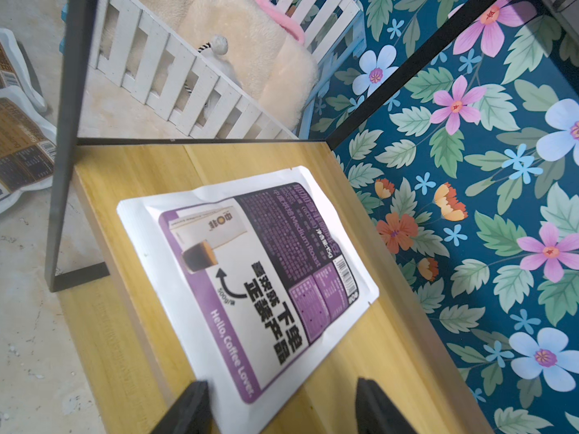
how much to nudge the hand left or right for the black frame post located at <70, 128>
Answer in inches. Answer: Left: 2.8 inches
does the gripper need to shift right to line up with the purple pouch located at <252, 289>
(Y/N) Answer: N
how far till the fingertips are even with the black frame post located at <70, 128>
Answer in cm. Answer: 3.5 centimeters
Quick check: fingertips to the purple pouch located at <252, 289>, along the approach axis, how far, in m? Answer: 0.029 meters
